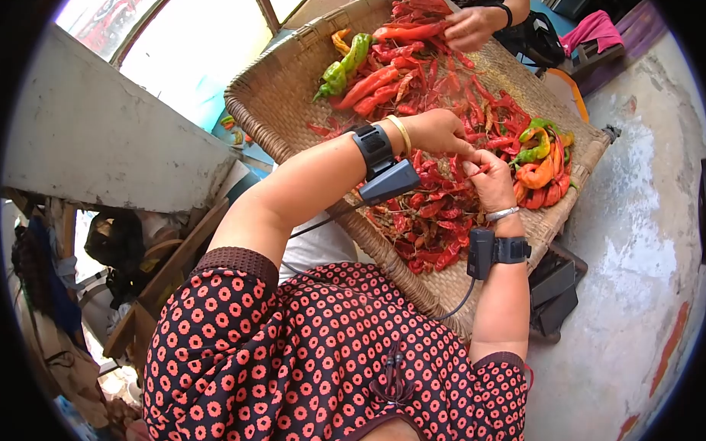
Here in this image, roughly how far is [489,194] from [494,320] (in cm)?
17.5

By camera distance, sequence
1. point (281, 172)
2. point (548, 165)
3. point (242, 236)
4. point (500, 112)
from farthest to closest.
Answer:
1. point (500, 112)
2. point (548, 165)
3. point (281, 172)
4. point (242, 236)

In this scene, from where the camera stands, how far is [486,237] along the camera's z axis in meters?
0.273

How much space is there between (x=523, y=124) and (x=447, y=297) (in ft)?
1.151

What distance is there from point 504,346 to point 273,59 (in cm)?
55.2

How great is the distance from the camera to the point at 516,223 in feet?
0.849

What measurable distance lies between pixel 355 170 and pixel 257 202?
0.114 meters

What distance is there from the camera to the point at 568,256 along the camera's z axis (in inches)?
16.14

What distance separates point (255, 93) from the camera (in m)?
0.316

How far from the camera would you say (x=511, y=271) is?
25.8cm

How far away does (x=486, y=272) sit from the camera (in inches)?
11.18

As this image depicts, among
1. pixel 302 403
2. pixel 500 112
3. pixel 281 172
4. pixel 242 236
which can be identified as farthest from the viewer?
pixel 500 112

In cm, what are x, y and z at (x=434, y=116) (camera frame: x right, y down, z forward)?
(10.3, -13.2, 26.4)

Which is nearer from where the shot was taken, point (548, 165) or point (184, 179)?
point (548, 165)

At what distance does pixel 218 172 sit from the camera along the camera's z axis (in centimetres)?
70.9

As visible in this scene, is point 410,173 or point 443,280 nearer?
point 410,173

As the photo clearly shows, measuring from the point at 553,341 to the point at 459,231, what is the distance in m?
0.503

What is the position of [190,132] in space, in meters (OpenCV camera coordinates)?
(-0.448, -0.236, 0.496)

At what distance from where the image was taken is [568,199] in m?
0.308

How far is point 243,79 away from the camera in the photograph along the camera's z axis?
0.282m

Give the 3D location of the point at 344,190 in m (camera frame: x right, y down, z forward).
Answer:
(-0.010, -0.035, 0.271)

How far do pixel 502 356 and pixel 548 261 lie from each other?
35.4 centimetres

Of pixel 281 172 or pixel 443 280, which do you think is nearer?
pixel 281 172
